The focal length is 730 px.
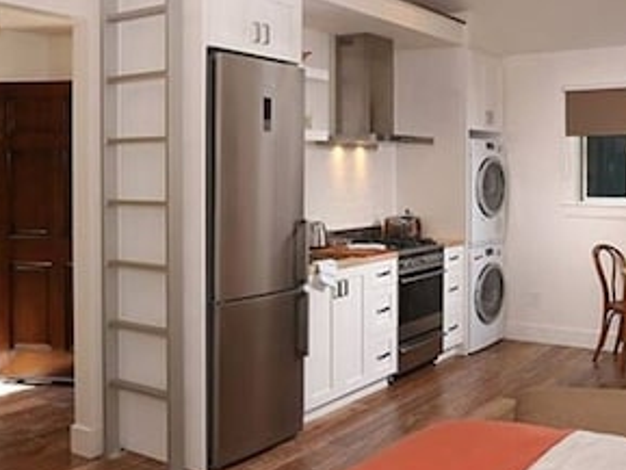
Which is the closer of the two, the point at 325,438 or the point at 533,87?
the point at 325,438

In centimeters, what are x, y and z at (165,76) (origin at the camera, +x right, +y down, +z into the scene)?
(-67, -75, 359)

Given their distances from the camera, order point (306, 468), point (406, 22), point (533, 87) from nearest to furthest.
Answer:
1. point (306, 468)
2. point (406, 22)
3. point (533, 87)

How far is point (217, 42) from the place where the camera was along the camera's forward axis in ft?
11.7

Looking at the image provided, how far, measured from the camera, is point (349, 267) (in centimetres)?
456

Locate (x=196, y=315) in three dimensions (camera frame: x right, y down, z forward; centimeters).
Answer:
(-52, 37, 364)

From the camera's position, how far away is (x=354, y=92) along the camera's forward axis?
5342 mm

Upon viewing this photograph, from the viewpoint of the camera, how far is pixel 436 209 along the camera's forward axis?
19.1 feet

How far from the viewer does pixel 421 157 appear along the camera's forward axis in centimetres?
587

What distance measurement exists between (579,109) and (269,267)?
3211 millimetres

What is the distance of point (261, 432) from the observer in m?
3.87

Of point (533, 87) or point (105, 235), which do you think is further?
point (533, 87)

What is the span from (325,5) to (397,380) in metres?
2.54

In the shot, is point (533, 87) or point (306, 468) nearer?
point (306, 468)

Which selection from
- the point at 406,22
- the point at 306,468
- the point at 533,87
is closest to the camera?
the point at 306,468

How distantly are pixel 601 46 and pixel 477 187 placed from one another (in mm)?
1516

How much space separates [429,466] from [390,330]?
10.1ft

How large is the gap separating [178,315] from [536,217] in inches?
136

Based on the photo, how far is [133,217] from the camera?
3888 mm

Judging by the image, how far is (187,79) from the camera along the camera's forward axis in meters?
3.54

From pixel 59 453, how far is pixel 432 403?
2059 mm

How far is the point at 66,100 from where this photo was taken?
5312 mm

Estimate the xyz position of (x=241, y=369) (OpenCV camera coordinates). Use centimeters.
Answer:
(-32, 65, 376)
